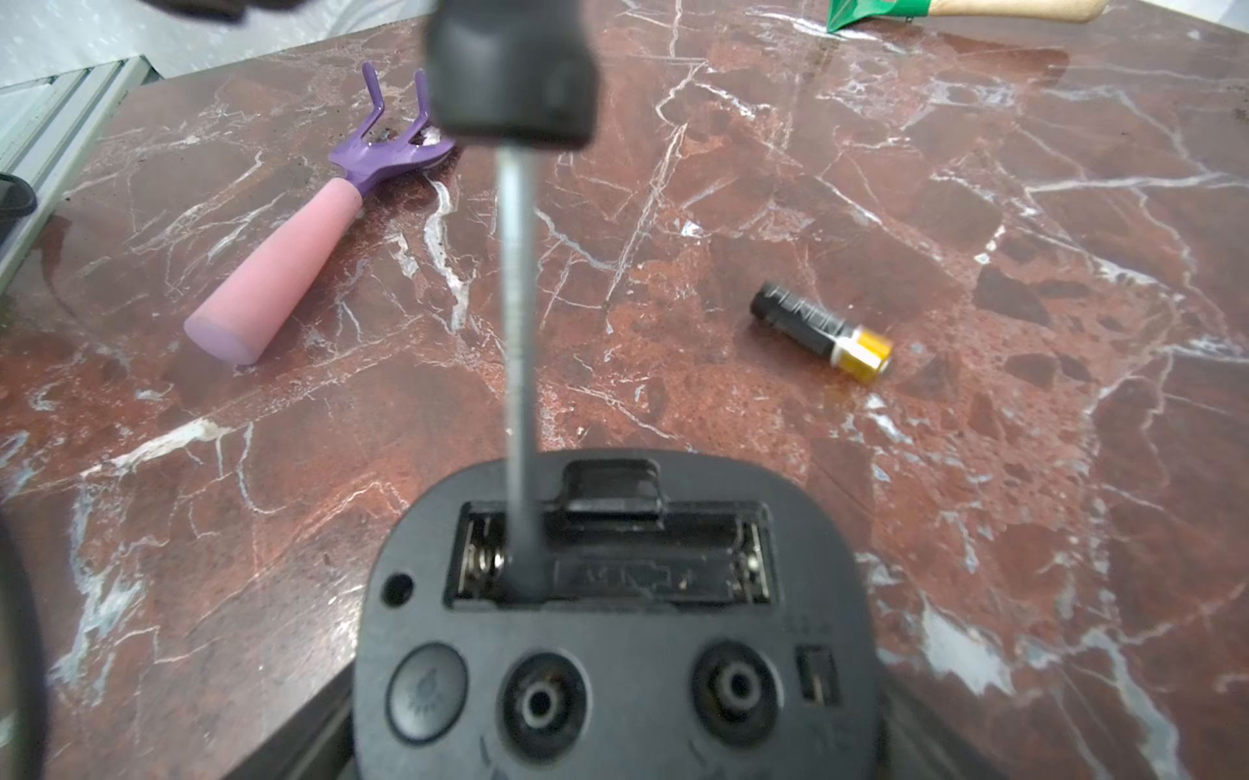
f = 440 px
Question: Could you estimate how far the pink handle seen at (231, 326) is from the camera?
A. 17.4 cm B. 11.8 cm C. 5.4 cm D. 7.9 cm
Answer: A

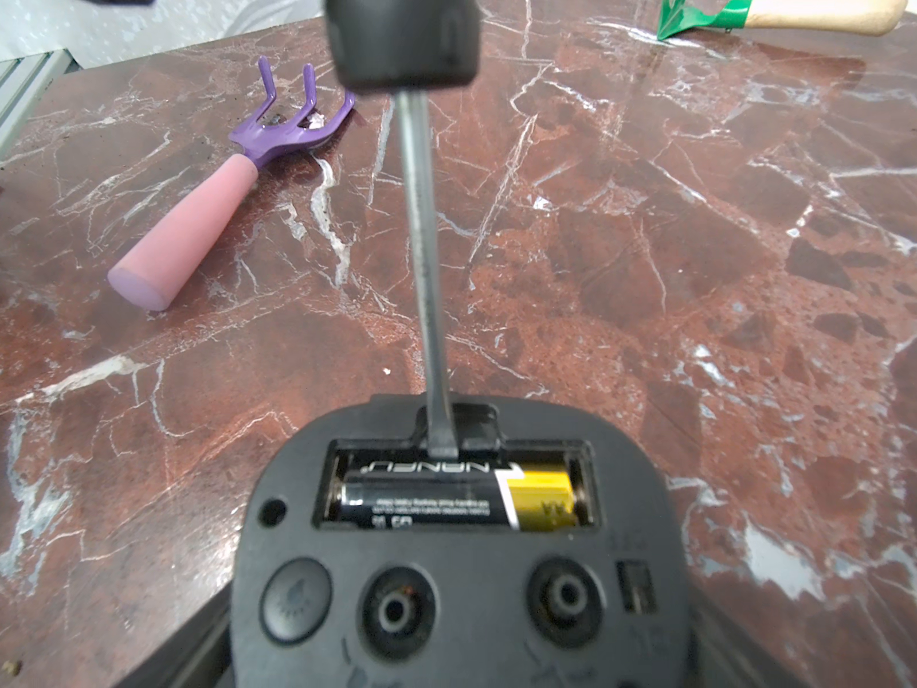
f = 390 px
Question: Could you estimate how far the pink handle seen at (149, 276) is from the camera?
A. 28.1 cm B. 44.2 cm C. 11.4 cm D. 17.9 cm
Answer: D

